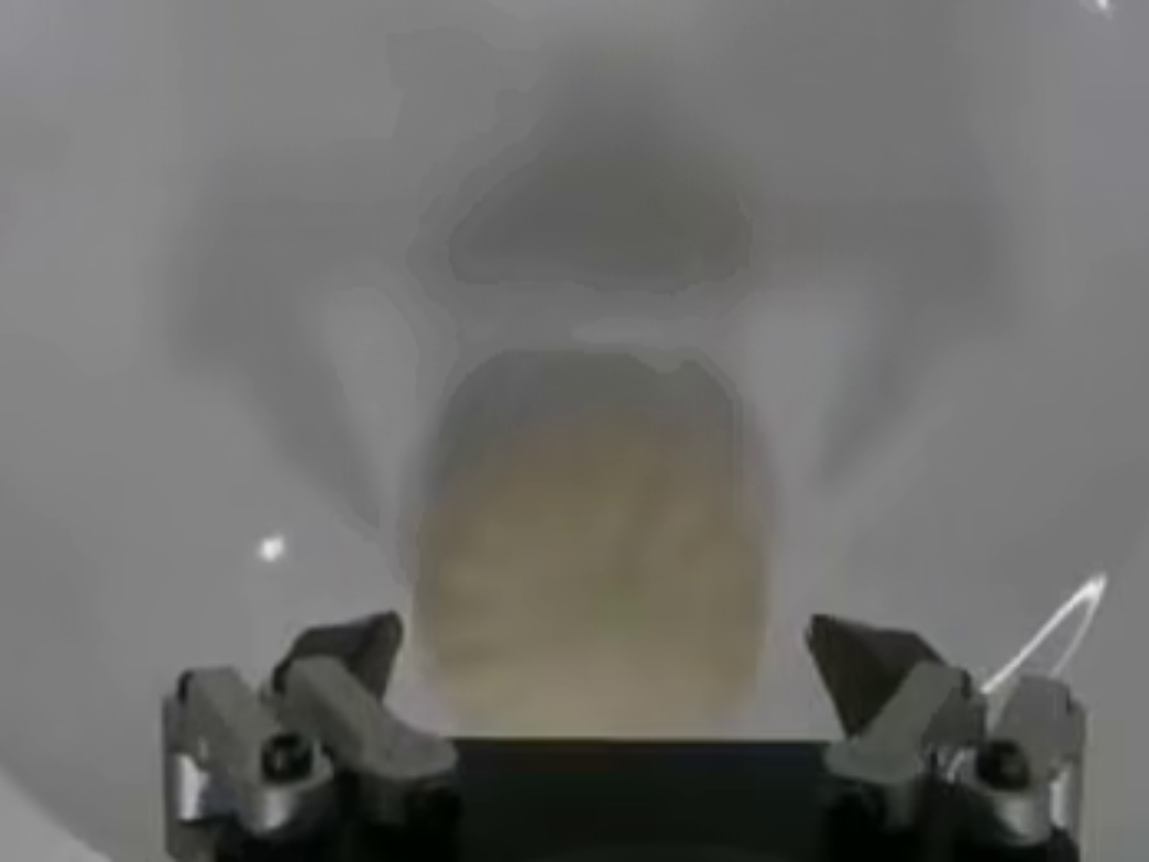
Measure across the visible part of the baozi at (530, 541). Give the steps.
True span ≈ 8.8 cm
Edge pixels: (404, 541), (764, 541)
Span in pixels = 764 - 404 = 360 px
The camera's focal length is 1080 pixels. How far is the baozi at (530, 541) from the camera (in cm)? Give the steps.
Distance = focal length · true span / span in pixels = 1080 · 8.8 / 360 = 26.4 cm
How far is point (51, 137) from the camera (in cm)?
23.4
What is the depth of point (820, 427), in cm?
26.6
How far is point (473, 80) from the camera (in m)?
0.249
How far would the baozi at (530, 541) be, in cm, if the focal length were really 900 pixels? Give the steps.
Distance = focal length · true span / span in pixels = 900 · 8.8 / 360 = 22.0 cm
